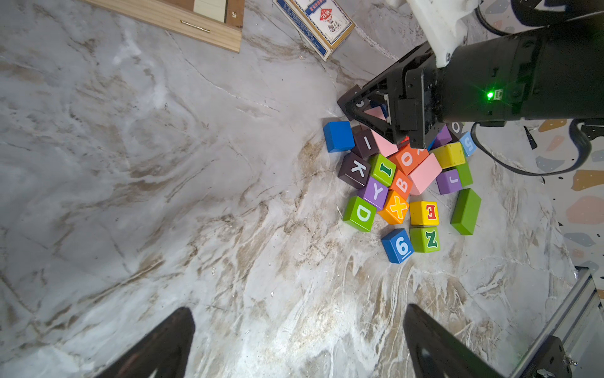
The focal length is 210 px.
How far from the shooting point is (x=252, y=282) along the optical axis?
7.84 inches

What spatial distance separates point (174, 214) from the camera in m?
0.184

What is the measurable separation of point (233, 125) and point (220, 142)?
2.2 centimetres

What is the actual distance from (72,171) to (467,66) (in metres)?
0.311

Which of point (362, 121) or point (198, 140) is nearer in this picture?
point (198, 140)

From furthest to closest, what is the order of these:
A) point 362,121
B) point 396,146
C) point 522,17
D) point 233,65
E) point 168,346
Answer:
1. point 396,146
2. point 362,121
3. point 233,65
4. point 522,17
5. point 168,346

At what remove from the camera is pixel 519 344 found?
33.0 cm

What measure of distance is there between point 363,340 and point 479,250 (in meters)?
0.237

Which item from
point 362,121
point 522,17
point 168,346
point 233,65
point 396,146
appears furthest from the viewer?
point 396,146

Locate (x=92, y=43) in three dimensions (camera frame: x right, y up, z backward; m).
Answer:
(-0.173, 0.120, -0.178)

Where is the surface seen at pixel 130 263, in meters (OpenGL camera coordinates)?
(-0.133, -0.049, -0.168)

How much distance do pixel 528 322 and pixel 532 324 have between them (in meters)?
0.010

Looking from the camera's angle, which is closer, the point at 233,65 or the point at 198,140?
the point at 198,140

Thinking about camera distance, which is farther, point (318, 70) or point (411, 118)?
point (318, 70)

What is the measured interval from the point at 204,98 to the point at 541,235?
0.599m

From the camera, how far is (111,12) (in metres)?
0.186

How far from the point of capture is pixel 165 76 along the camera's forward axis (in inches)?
7.71

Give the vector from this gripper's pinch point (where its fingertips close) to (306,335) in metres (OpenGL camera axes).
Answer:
(0.008, -0.079, -0.116)

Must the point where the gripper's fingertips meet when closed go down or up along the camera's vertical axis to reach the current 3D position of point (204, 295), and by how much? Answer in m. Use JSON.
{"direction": "down", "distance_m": 0.029}

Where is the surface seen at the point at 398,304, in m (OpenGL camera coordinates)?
(0.121, -0.121, -0.257)

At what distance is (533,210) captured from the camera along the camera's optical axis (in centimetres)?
39.6

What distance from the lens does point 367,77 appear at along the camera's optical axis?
28.8 centimetres

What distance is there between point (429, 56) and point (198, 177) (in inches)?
8.61

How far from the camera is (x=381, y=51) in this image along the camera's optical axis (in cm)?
30.5

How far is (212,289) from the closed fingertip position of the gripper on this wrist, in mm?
121

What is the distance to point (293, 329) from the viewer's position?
0.207 metres

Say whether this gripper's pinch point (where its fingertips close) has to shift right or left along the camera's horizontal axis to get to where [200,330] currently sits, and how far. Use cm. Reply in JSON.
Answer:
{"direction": "left", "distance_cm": 8.3}
